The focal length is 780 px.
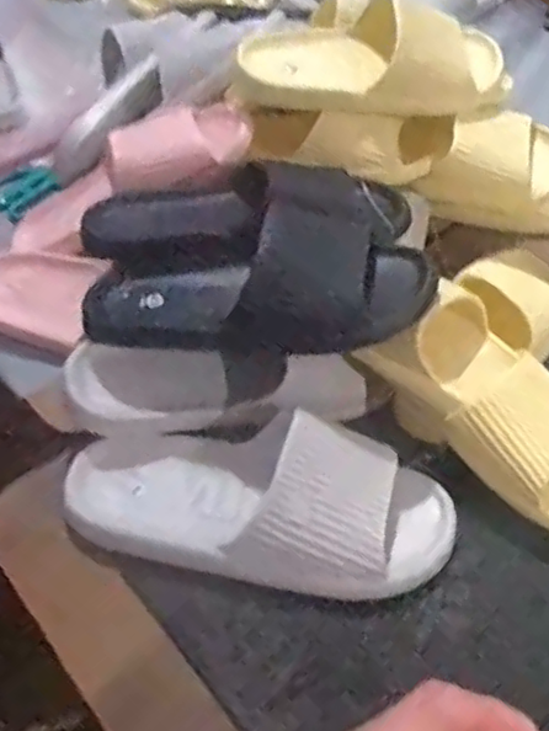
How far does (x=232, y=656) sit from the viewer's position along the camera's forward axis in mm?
534

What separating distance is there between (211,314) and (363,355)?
0.128 meters

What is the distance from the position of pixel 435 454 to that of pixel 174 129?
37.3 centimetres

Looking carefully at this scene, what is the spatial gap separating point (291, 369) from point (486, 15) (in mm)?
878

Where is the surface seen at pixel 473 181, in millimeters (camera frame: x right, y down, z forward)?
(189, -175, 724)

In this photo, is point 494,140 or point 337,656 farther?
point 494,140

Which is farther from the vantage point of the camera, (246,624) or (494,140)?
(494,140)

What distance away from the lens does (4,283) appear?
2.344ft

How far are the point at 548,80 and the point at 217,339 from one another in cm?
69.3

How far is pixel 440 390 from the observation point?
58.9 centimetres

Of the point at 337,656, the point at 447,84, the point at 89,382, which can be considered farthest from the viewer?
the point at 447,84

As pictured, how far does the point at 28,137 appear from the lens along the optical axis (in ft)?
3.071

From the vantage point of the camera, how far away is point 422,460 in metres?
0.638

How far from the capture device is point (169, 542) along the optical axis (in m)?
0.580

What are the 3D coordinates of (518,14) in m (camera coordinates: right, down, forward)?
(0.384, -0.553, 1.185)

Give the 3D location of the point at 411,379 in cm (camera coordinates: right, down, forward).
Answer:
(10.3, 1.0, 57.9)

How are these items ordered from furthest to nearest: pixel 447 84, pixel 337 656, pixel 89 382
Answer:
pixel 447 84
pixel 89 382
pixel 337 656

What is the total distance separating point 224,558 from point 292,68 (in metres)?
0.429

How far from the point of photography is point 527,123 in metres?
0.713

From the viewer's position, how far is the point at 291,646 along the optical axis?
1.753ft

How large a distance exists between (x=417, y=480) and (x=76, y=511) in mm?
253

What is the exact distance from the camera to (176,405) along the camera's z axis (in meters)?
0.613

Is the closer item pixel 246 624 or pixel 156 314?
pixel 246 624
